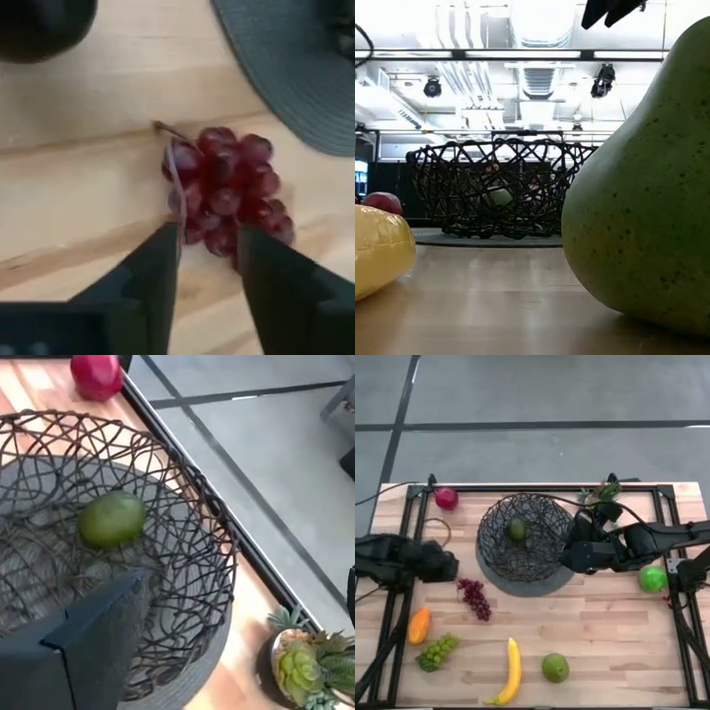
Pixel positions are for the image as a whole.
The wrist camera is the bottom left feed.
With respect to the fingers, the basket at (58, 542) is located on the left.
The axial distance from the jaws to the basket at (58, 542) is 266 mm.
